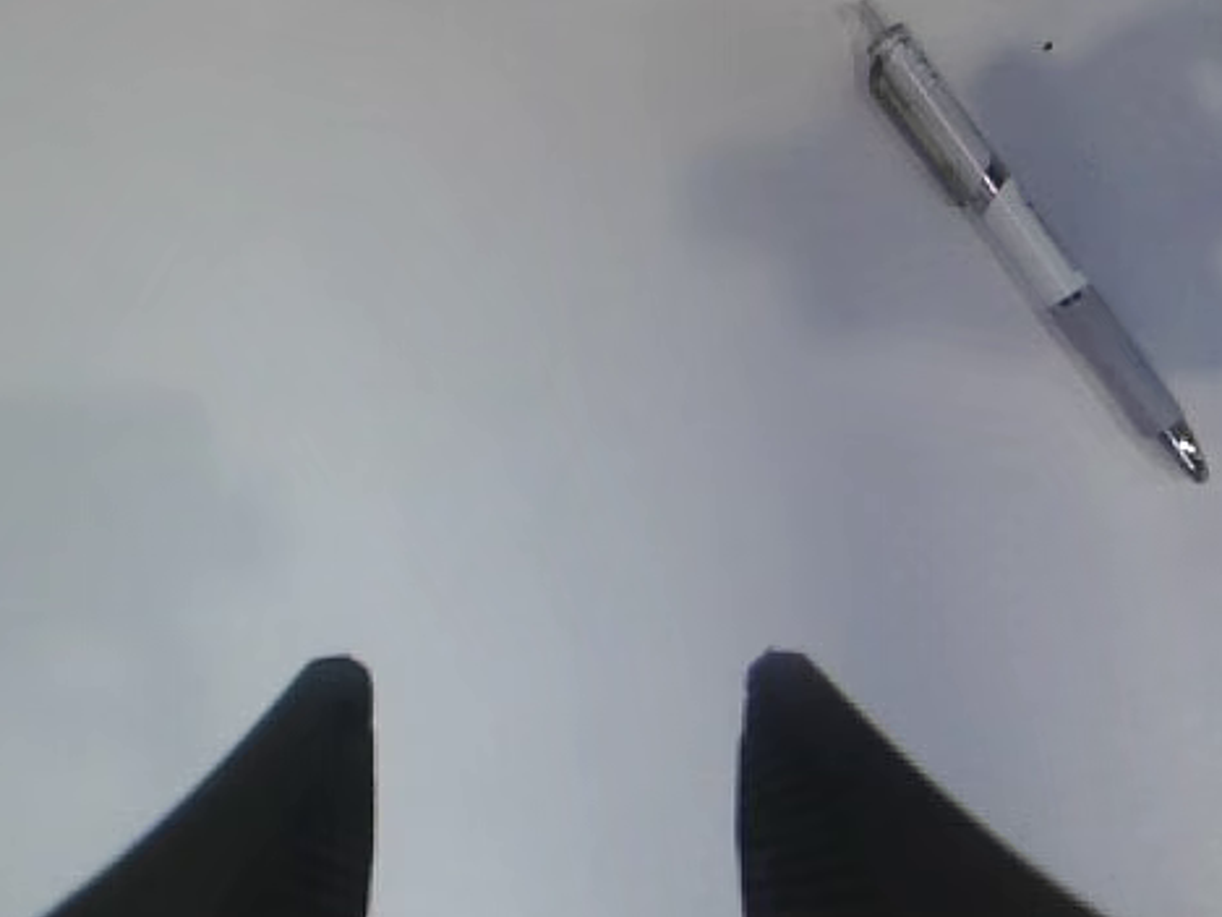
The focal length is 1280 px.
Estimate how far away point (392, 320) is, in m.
0.345
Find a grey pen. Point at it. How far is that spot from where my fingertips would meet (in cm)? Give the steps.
Where the fingertips would meet: at (556, 748), depth ~ 12.0 cm
Grey pen: at (904, 79), depth ~ 33.3 cm
Ahead = object depth - fingertip depth = 33.3 - 12.0 = 21.3 cm
Right of the fingertips ~ 9.4 cm
Down from the fingertips ~ -11.7 cm
Straight-line distance = sqrt(ahead**2 + right**2 + down**2) = sqrt(21.3**2 + 9.4**2 + (-11.7)**2) = 26.1 cm
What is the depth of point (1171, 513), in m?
0.322
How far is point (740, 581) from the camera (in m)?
0.329
